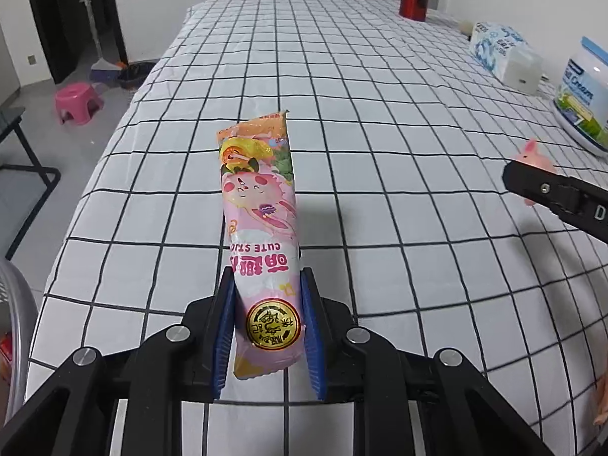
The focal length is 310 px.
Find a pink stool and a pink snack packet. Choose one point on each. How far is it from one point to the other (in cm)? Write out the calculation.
Pink stool: pixel (73, 101), depth ~ 155.2 cm
Pink snack packet: pixel (255, 149), depth ~ 15.1 cm
Gap in the image plane ~ 132.3 cm
Depth gap = 155.2 - 15.1 = 140.1 cm
Straight-line distance = sqrt(gap in the image plane**2 + depth gap**2) = sqrt(132.3**2 + 140.1**2) = 192.7 cm
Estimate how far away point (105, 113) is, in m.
1.712
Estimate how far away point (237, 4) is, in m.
0.654
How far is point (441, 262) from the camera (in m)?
0.177
